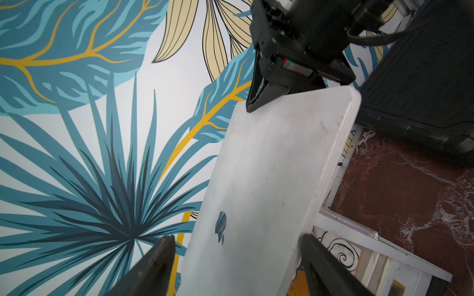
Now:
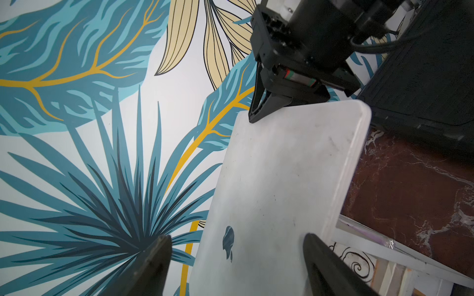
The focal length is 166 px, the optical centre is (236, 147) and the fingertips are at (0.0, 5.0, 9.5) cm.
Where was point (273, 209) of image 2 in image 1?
[264, 192]
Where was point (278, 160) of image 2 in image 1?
[272, 146]
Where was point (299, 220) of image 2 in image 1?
[288, 201]
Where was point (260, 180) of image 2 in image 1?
[255, 166]
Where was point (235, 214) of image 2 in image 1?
[228, 199]
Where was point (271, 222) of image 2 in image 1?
[262, 204]
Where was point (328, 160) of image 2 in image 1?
[318, 142]
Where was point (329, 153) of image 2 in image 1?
[319, 136]
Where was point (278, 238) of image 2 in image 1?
[267, 218]
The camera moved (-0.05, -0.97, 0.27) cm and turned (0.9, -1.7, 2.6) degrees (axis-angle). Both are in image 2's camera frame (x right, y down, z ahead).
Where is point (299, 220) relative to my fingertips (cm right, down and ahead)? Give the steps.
Match in image 1: (288, 201)
Lens distortion: small
With the camera's turn undone = (288, 201) rotated by (-0.9, 1.7, -2.6) degrees = (296, 202)
Disparity in y = 202 − 220 = -18 px
Pixels from centre = 202 − 147 = 55 px
Depth = (focal length × move down − pixels from centre × move ahead) / disparity = (166 × (-0.97) − 55 × 0.27) / (-18) = (-161.02 − 14.85) / (-18) = -175.87 / (-18) = 9.8 cm
Right of the camera ≈ 3.7 cm
Down from the camera ≈ 4.1 cm
From the fingertips = (right, down, depth) − fingertips = (3.7, 4.1, 9.8) − (0.0, 5.0, 9.5) = (3.7, -0.9, 0.3) cm
Between the fingers? maybe
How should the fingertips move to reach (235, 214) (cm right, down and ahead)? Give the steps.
Match in image 1: (228, 199)
Lens distortion: small, but non-square pixels can throw off triangulation
Depth ≈ 19.5 cm
Right of the camera ≈ -0.2 cm
Down from the camera ≈ 7.4 cm
From the fingertips = (right, down, depth) − fingertips = (-0.2, 7.4, 19.5) − (0.0, 5.0, 9.5) = (-0.2, 2.4, 10.0) cm
Between the fingers? no
